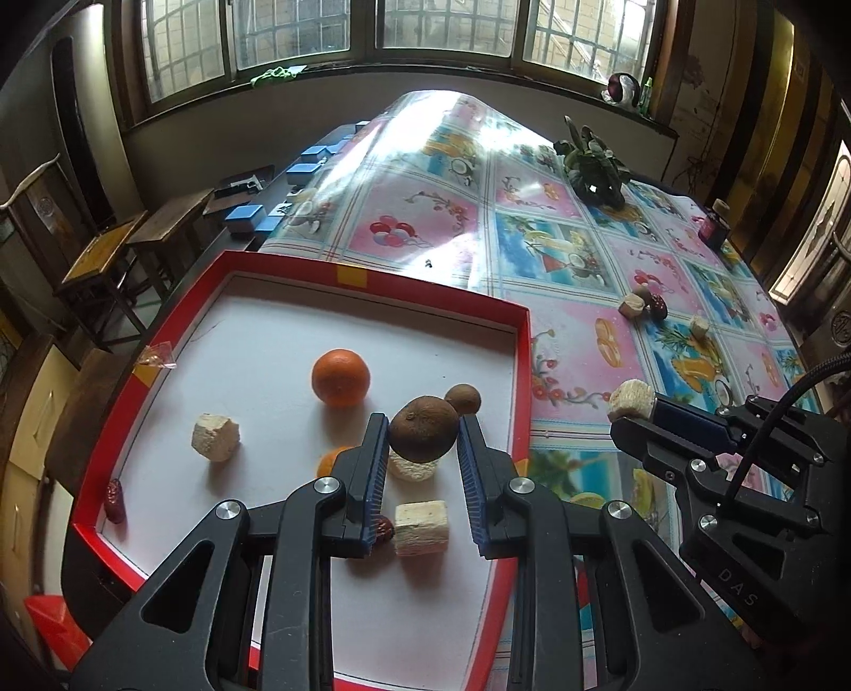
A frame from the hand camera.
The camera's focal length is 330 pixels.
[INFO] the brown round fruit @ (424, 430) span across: 1.0 inches.
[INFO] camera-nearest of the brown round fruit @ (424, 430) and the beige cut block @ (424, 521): The brown round fruit.
